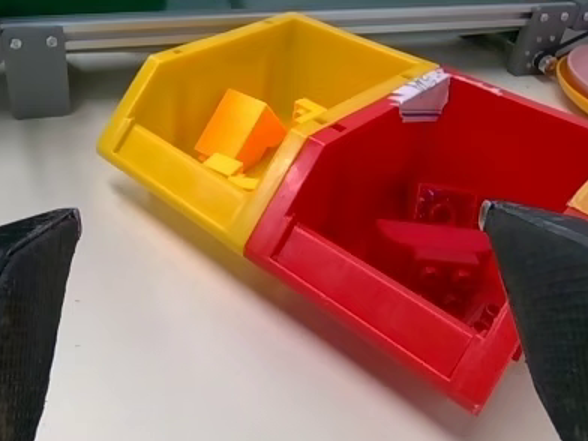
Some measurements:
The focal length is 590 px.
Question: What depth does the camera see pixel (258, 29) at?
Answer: 15.3 in

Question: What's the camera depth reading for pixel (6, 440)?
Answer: 2.7 in

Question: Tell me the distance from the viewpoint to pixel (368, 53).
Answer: 15.1 in

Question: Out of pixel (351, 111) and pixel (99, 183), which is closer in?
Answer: pixel (351, 111)

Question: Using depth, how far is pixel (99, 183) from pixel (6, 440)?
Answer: 11.8 in

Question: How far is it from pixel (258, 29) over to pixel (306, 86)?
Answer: 2.2 in

